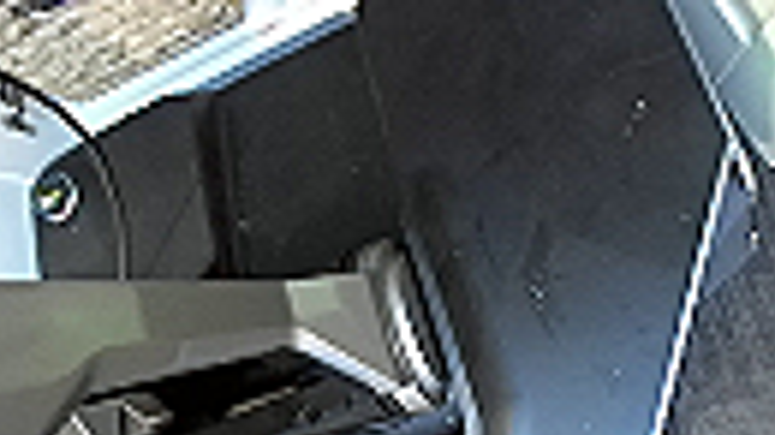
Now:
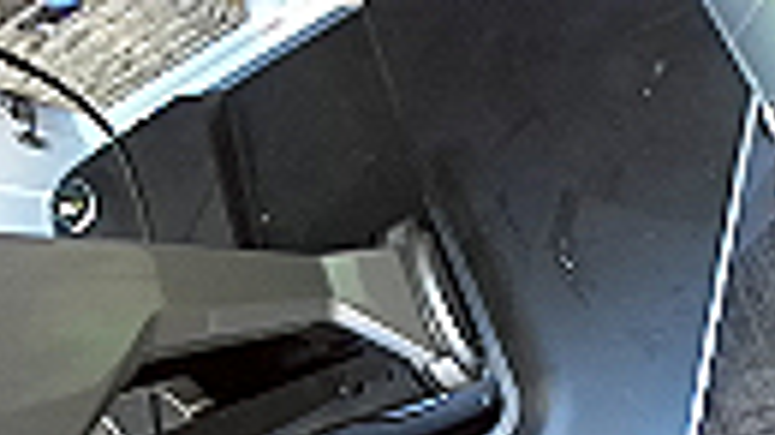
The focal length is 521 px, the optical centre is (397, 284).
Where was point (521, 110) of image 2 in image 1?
[504, 138]
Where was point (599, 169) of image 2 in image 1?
[575, 204]
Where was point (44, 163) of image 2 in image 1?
[29, 148]
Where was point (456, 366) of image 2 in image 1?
[419, 395]
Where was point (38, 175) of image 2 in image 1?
[22, 160]
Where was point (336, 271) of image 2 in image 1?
[302, 299]
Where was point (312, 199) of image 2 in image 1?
[294, 209]
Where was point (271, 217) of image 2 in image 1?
[251, 224]
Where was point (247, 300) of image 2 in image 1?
[199, 332]
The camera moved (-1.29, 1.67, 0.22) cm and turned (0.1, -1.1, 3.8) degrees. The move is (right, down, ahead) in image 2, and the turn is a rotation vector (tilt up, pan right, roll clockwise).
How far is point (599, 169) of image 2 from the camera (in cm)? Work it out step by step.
Match in image 1: (575, 204)
Lens distortion: small
With the camera's turn undone = (575, 204) rotated by (-0.1, 1.1, -3.8) degrees = (580, 192)
Parallax in y = 192 − 169 = 23 px
Pixels from centre = 192 − 284 = -92 px
Depth = (focal length × move down − pixels from centre × move ahead) ÷ parallax = (521 × 1.67 − (-92) × 0.22) ÷ 23 = (870.07 − (-20.24)) ÷ 23 = 890.31 ÷ 23 = 38.7 cm
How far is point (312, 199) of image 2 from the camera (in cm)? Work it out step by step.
Match in image 1: (294, 209)
Lens distortion: small
With the camera's turn undone = (294, 209) rotated by (-0.1, 1.1, -3.8) degrees = (300, 217)
Parallax in y = 217 − 199 = 18 px
Pixels from centre = 217 − 284 = -67 px
Depth = (focal length × move down − pixels from centre × move ahead) ÷ parallax = (521 × 1.67 − (-67) × 0.22) ÷ 18 = (870.07 − (-14.74)) ÷ 18 = 884.81 ÷ 18 = 49.2 cm
